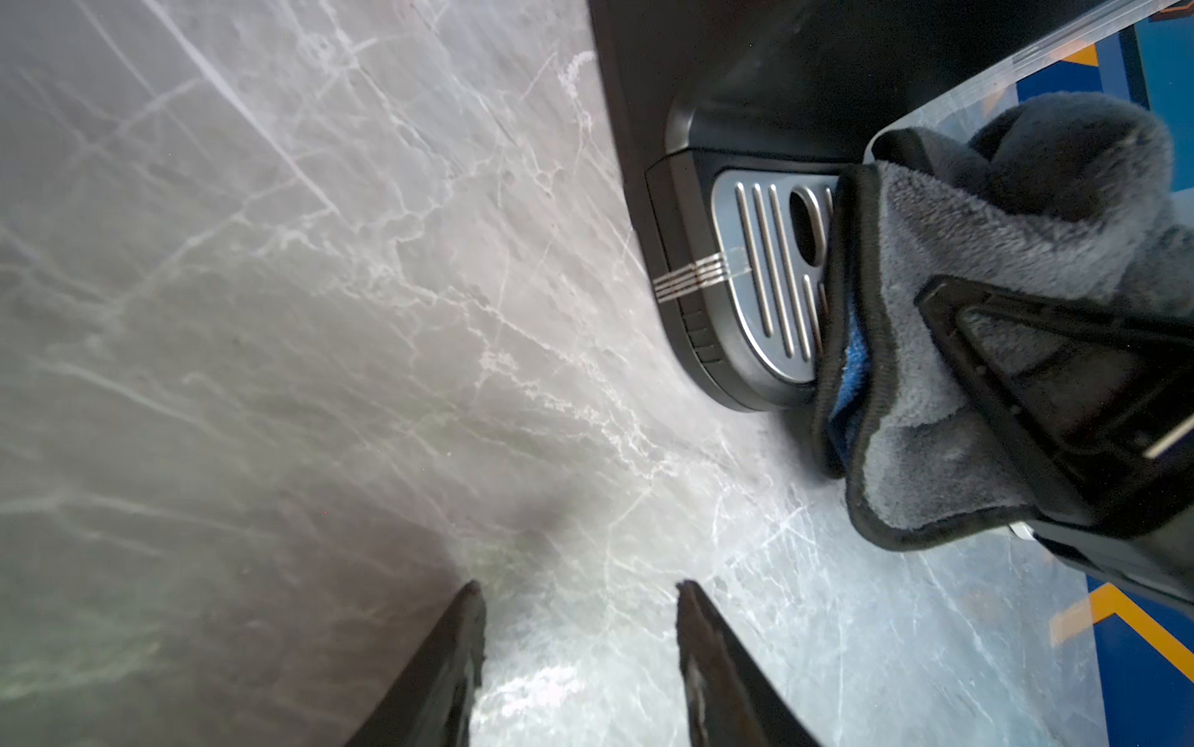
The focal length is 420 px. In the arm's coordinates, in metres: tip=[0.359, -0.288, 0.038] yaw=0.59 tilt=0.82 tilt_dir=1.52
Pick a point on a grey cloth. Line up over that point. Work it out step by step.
Grey cloth: pixel (918, 411)
Spot straight below the gripper: (542, 577)
Offset right in the picture ≈ 0.128 m
Offset up in the picture ≈ 0.043 m
Picture right, in the arm's axes = (cos(yaw), sin(yaw)) = (cos(0.59), sin(0.59)) = (0.831, 0.556)
Picture up, in the arm's axes = (-sin(yaw), cos(yaw)) = (-0.556, 0.831)
Move = offset right × picture right + offset up × picture up = 0.128 × (0.831, 0.556) + 0.043 × (-0.556, 0.831) = (0.082, 0.107) m
Target = tip + move = (0.359, -0.288) + (0.082, 0.107) = (0.441, -0.181) m
Distance to move = √(0.082² + 0.107²) = 0.135 m
Lined up already (within 0.02 m)? 0.135 ≥ 0.02, so no
